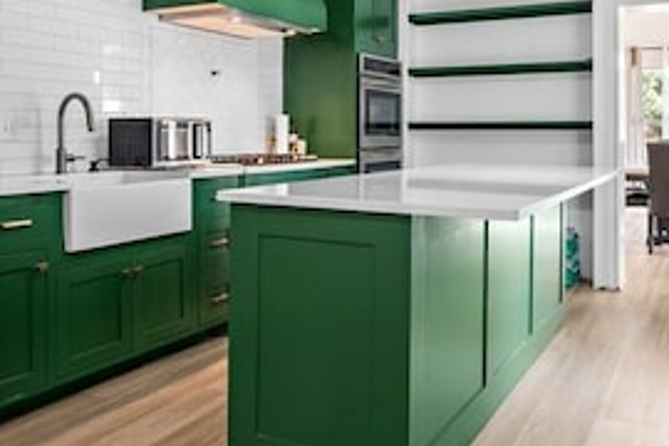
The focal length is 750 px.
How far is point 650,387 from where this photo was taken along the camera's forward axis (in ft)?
11.0

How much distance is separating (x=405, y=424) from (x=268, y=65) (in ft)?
11.8

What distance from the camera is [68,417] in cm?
302

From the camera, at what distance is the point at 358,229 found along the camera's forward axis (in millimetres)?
2179

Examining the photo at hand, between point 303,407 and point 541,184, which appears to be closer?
point 303,407

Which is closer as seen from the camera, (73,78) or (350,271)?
(350,271)

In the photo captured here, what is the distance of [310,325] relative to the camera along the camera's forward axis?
2.31 m

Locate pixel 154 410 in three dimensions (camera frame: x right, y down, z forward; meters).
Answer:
(-0.71, 0.72, 3.09)

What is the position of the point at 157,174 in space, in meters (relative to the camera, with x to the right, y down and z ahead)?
(-0.85, -0.24, 3.63)

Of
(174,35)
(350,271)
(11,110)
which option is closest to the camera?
(350,271)

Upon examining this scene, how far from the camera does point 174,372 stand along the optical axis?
3.55 m

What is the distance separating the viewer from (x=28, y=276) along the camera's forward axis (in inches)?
115

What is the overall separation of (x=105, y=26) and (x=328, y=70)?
5.96 ft

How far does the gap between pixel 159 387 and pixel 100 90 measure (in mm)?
1528

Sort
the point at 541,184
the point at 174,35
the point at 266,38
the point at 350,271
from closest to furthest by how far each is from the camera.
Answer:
1. the point at 350,271
2. the point at 541,184
3. the point at 174,35
4. the point at 266,38

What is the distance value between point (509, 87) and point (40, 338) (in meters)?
4.02

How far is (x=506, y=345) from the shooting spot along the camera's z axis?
3.16m

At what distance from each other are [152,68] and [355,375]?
102 inches

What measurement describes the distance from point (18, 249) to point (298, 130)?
9.17 feet

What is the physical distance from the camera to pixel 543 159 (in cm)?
571

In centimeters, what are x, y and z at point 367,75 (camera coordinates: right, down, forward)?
(24, -106, 527)

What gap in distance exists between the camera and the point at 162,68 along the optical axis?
4261 mm

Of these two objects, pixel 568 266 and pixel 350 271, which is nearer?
pixel 350 271
